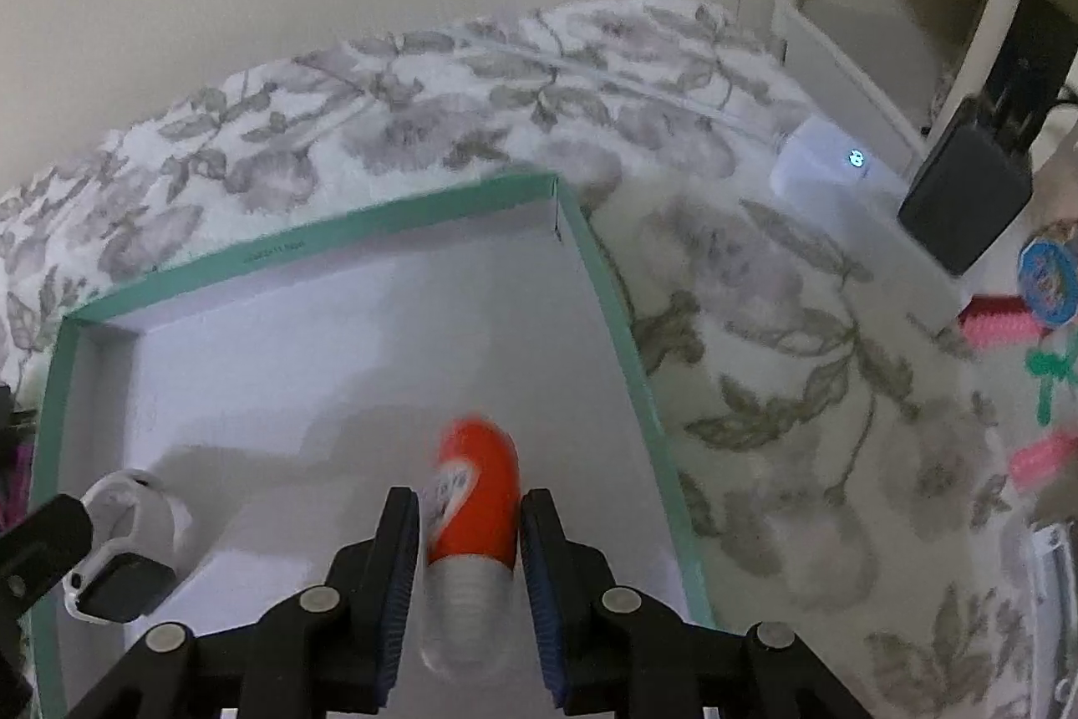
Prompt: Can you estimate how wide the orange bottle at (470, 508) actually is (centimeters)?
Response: 2.0 cm

